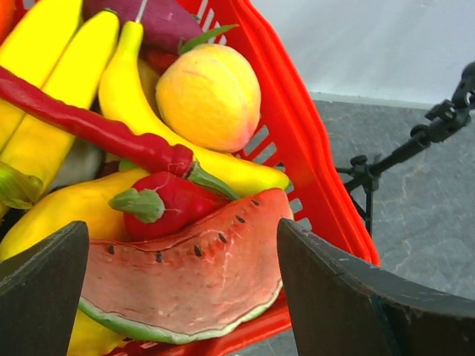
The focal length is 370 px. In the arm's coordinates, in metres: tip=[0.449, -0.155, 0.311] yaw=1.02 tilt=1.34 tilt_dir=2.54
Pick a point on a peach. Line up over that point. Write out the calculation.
Peach: pixel (206, 88)
Spot straight below the gripper: (161, 258)
Gap right in the picture ≈ 0.029 m
Gap up in the picture ≈ 0.120 m
Picture right, in the arm's axes = (cos(yaw), sin(yaw)) = (cos(1.02), sin(1.02)) = (0.523, 0.852)
Picture up, in the arm's axes = (-sin(yaw), cos(yaw)) = (-0.852, 0.523)
Move = gap right · picture right + gap up · picture up = 0.029 · (0.523, 0.852) + 0.120 · (-0.852, 0.523) = (-0.087, 0.087) m
Target = tip + move = (0.449, -0.155) + (-0.087, 0.087) = (0.362, -0.068) m
Length of the move = √((-0.087)² + 0.087²) = 0.123 m
Lined up before the move (within 0.02 m)? 0.123 ≥ 0.02, so no
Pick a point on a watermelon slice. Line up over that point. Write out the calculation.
Watermelon slice: pixel (174, 288)
Spot straight below the gripper: (161, 258)
Gap right in the picture ≈ 0.007 m
Gap up in the picture ≈ -0.016 m
Picture right, in the arm's axes = (cos(yaw), sin(yaw)) = (cos(1.02), sin(1.02)) = (0.523, 0.852)
Picture up, in the arm's axes = (-sin(yaw), cos(yaw)) = (-0.852, 0.523)
Move = gap right · picture right + gap up · picture up = 0.007 · (0.523, 0.852) + (-0.016) · (-0.852, 0.523) = (0.017, -0.002) m
Target = tip + move = (0.449, -0.155) + (0.017, -0.002) = (0.466, -0.157) m
Length of the move = √(0.017² + (-0.002)²) = 0.017 m
Lined up before the move (within 0.02 m)? 0.017 < 0.02, so yes
